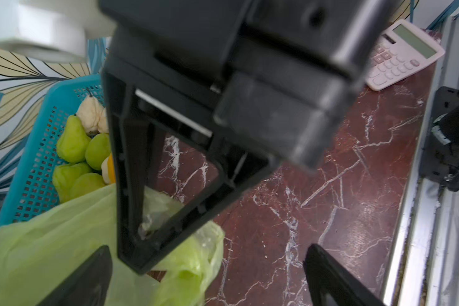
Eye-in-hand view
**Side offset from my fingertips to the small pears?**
Left by 10.7 inches.

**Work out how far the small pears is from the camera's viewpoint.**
17.3 inches.

